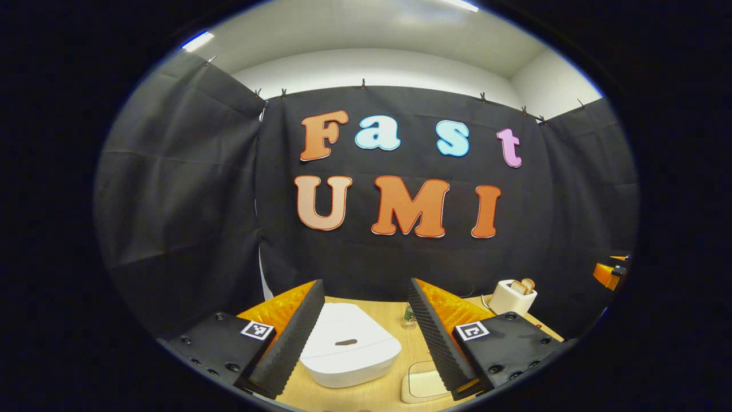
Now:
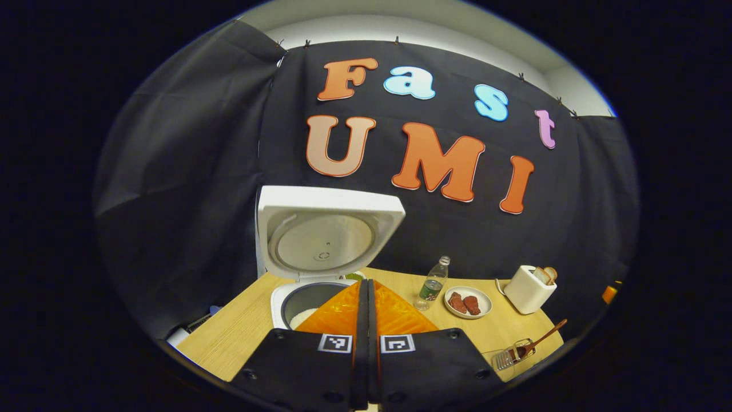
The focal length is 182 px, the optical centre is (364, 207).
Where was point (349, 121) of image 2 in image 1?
[329, 180]
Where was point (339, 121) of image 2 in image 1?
[322, 181]
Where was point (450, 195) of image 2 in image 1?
[423, 234]
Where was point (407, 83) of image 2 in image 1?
[375, 135]
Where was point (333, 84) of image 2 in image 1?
[312, 143]
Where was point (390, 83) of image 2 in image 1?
[360, 138]
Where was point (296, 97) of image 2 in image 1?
[281, 154]
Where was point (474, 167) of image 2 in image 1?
[442, 206]
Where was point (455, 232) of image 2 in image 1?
[434, 263]
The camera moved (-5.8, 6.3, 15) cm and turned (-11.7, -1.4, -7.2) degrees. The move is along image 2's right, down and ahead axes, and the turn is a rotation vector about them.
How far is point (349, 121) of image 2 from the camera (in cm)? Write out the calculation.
In image 1: (329, 180)
Lens distortion: too large to triangulate
Estimated depth ~ 70.5 cm
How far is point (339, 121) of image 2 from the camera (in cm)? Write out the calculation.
In image 1: (322, 181)
Lens distortion: too large to triangulate
Estimated depth ~ 71.4 cm
